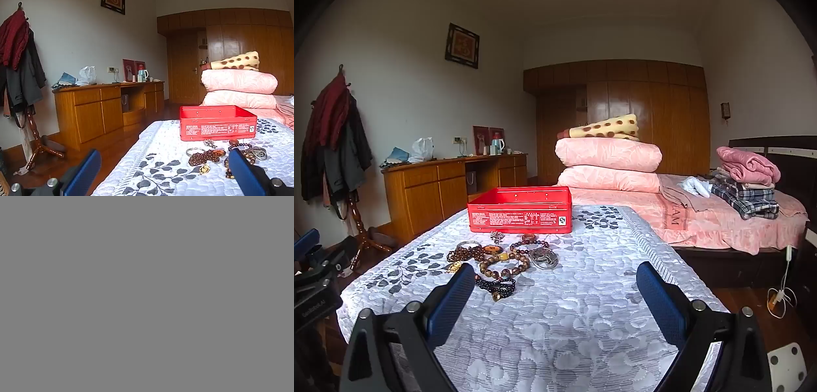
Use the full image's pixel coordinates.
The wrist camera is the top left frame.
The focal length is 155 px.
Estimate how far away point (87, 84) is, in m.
1.66
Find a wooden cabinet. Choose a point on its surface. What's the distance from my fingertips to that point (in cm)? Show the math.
Where the fingertips would meet: at (165, 147), depth ≈ 13.1 cm
Wooden cabinet: at (109, 108), depth ≈ 187.7 cm
Ahead = object depth − fingertip depth = 187.7 − 13.1 = 174.6 cm
Right of the fingertips ≈ -71.0 cm
Down from the fingertips ≈ -2.0 cm
Distance = √(ahead² + right² + down²) = √(174.6² + (-71.0)² + (-2.0)²) = 188.5 cm
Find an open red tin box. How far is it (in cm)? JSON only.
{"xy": [217, 123], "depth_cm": 43.4}
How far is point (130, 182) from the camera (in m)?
0.26
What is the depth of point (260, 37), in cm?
292.9
